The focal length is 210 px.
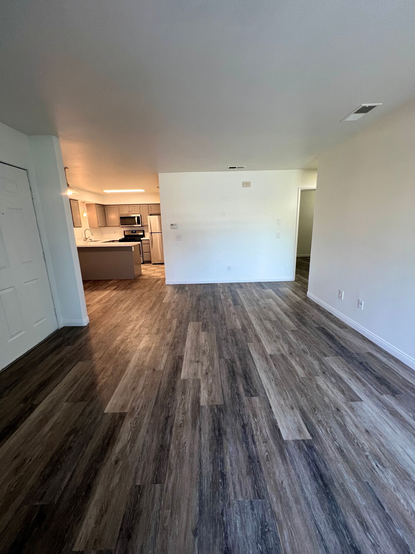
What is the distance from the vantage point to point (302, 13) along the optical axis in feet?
3.55

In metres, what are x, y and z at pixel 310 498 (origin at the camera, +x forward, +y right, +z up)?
(1.06, 0.53, -1.14)

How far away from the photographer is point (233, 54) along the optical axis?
4.37 feet

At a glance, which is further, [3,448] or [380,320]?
[380,320]

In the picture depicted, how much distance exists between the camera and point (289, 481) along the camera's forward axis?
1132mm

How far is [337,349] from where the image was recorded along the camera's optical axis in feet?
7.63

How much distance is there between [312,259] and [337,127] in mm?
2025

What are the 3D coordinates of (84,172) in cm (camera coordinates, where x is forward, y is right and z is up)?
(411, -246, 207)

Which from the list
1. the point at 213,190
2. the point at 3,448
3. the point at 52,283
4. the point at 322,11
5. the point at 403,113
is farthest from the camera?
the point at 213,190

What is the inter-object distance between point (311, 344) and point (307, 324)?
0.52 metres

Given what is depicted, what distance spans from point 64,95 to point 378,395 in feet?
11.7

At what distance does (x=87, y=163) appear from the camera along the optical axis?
3.53 metres

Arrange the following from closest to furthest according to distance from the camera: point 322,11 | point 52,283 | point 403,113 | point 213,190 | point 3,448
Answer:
point 322,11 < point 3,448 < point 403,113 < point 52,283 < point 213,190

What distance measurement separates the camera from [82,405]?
66.1 inches

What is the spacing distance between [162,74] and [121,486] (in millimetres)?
2631

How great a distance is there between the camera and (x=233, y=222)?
4668 mm

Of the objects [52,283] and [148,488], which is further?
[52,283]

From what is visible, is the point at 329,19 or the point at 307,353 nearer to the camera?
the point at 329,19

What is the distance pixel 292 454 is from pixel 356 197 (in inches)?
113

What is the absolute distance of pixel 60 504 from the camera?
1.07 m

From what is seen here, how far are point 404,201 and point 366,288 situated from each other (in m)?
1.02

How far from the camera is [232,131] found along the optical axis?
243 centimetres

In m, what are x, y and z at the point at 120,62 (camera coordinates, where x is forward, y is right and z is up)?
(1.37, -0.57, 1.42)
